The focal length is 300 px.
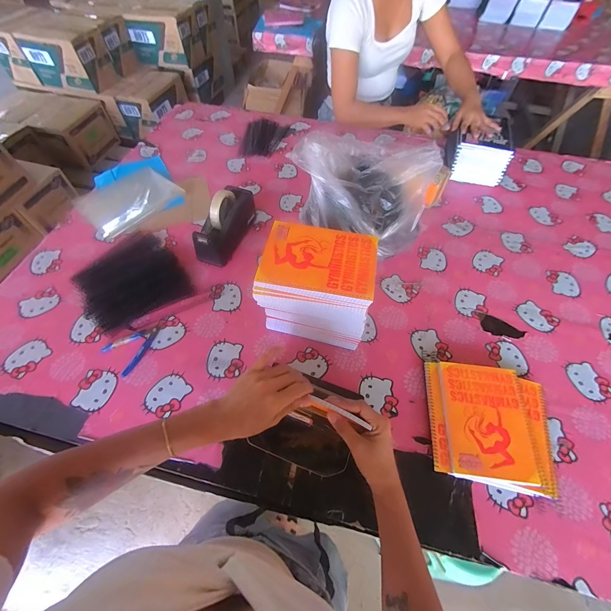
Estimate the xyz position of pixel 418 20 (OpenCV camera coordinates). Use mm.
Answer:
(387, -975, 1009)

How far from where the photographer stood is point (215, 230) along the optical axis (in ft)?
2.368

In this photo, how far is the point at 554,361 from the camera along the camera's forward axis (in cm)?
64.2

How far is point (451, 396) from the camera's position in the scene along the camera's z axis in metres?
0.567

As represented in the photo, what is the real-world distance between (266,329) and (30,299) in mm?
575

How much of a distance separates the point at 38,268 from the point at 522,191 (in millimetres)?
1433

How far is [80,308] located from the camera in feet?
2.223

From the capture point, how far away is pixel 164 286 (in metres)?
0.712

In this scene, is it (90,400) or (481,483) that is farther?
(90,400)

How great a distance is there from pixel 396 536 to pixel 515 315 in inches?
22.51

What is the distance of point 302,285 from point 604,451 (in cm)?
64.0

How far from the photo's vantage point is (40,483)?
12.29 inches

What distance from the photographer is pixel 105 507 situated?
4.134 ft

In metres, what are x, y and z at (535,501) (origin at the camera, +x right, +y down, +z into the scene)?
(0.389, 0.331, 0.499)

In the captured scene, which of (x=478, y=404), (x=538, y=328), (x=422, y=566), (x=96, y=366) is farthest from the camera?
(x=538, y=328)

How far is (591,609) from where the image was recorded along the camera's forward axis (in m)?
1.147

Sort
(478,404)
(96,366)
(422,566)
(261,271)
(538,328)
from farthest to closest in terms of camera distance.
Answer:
(538,328) > (96,366) > (478,404) > (261,271) > (422,566)

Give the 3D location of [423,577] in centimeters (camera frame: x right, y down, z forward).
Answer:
(14.2, 32.6, 35.5)

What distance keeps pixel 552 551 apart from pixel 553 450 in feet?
0.516

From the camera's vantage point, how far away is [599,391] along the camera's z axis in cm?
60.9

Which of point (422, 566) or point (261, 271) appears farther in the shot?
point (261, 271)

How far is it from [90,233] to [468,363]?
3.333 ft

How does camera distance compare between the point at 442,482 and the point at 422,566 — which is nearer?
the point at 422,566
